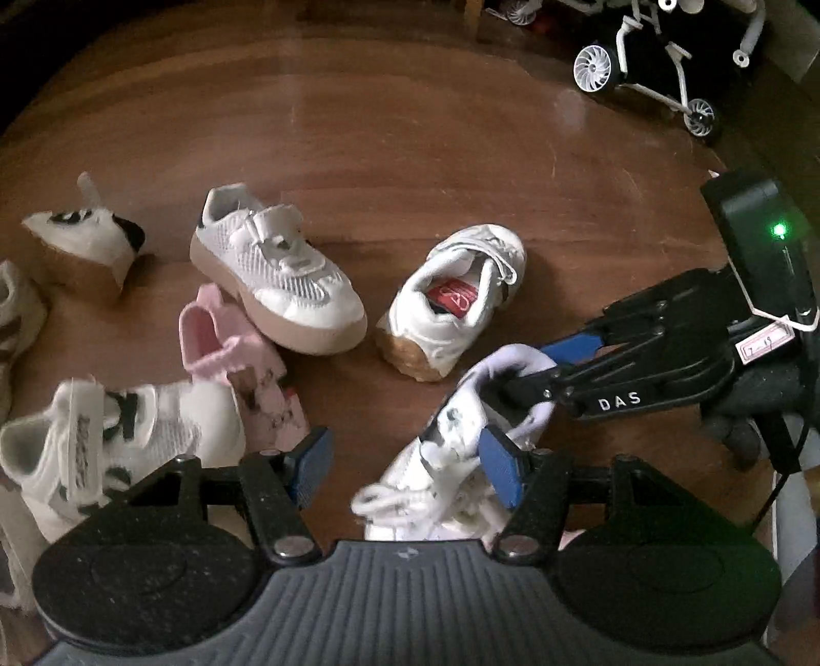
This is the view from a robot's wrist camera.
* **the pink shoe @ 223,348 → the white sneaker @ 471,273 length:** 166 millimeters
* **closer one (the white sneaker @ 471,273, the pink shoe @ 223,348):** the pink shoe
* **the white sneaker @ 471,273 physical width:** 57 millimeters
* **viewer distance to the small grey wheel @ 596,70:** 574 millimeters
